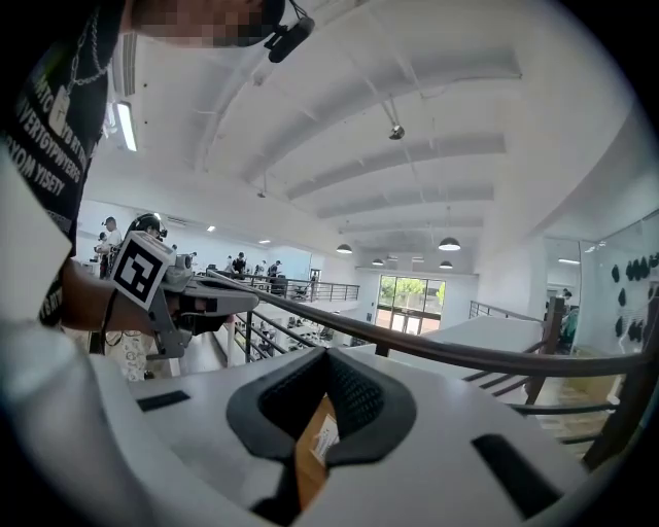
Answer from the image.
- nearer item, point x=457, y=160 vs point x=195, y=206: point x=457, y=160
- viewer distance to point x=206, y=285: 0.2 m
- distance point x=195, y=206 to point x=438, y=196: 6.2 m
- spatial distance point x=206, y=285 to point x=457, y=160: 3.9 m
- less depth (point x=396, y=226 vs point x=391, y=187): point x=391, y=187
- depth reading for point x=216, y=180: 3.3 m
